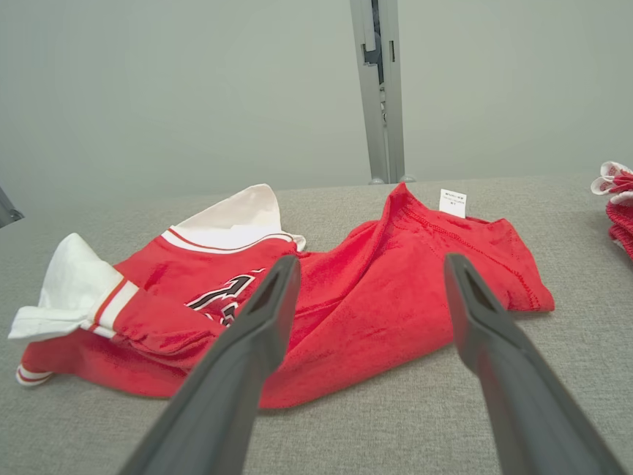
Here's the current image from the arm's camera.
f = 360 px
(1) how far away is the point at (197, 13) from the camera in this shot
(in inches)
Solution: 27 in
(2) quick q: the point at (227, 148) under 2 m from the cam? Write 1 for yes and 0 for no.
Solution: 1
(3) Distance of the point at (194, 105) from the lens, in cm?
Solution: 78 cm
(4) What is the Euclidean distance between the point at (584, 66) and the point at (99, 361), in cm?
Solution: 80 cm
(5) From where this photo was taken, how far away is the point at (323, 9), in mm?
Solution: 632 mm
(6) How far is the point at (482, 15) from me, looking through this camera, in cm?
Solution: 58 cm
